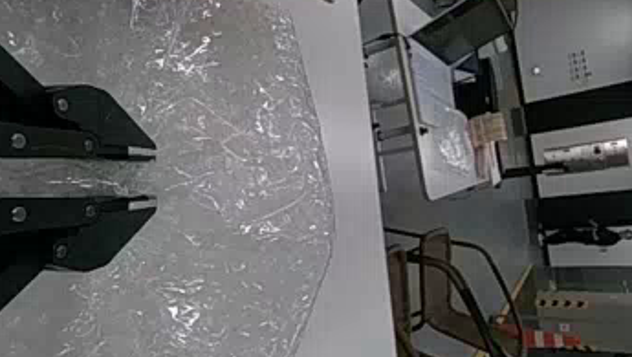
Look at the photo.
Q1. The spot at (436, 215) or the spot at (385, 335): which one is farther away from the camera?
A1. spot at (436, 215)

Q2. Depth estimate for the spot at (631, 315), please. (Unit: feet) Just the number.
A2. 20.4

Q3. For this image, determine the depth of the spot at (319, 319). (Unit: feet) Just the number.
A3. 1.4

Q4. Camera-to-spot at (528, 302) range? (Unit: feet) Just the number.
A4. 22.0

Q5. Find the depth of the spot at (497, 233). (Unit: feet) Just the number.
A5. 18.2

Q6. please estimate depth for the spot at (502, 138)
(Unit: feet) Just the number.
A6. 4.8

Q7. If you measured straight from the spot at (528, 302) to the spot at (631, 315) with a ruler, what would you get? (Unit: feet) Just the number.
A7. 4.7

